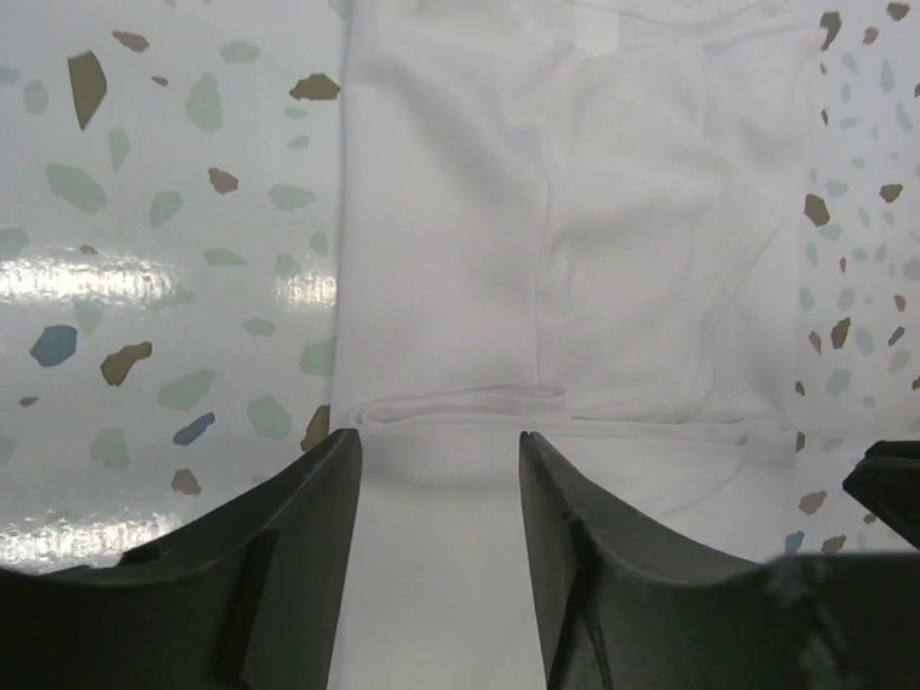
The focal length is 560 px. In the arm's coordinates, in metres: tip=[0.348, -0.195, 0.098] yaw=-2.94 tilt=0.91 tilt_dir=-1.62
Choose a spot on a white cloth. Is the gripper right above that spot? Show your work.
White cloth: at (577, 173)
Where the gripper would land: (383, 414)
Gap right in the image ≈ 0.089 m
Gap up in the image ≈ 0.108 m
Image right, in the arm's axes = (cos(yaw), sin(yaw)) = (cos(-2.94), sin(-2.94)) = (-0.980, -0.200)
Image up, in the arm's axes = (-sin(yaw), cos(yaw)) = (0.200, -0.980)
Move = gap right · image right + gap up · image up = 0.089 · (-0.980, -0.200) + 0.108 · (0.200, -0.980) = (-0.066, -0.124) m
Goal = tip + move = (0.348, -0.195) + (-0.066, -0.124) = (0.282, -0.319) m
Distance to move = √((-0.066)² + (-0.124)²) = 0.140 m
Lined up (within 0.02 m)? 0.140 ≥ 0.02, so no
